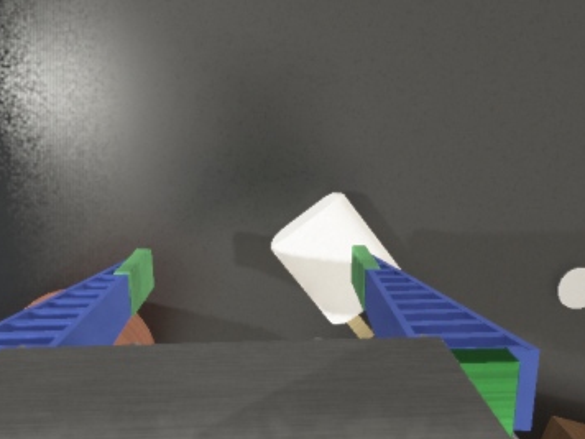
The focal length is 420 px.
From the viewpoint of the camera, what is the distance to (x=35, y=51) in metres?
0.17

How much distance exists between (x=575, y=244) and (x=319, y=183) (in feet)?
0.42

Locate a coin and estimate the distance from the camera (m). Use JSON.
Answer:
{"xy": [577, 286], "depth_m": 0.210}

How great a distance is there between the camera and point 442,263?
20.6cm

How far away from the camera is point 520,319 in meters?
0.22

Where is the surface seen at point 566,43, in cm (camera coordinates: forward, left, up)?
(18.2, -12.1, 7.8)

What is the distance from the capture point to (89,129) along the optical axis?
184 mm

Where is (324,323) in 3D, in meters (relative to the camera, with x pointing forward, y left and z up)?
(0.212, -0.016, -0.050)

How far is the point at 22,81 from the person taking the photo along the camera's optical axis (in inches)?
6.98

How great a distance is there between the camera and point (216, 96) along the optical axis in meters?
0.18

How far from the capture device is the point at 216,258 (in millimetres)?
201

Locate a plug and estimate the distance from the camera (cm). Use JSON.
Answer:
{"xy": [329, 257], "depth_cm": 18.1}

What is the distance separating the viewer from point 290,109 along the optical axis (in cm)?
18.5
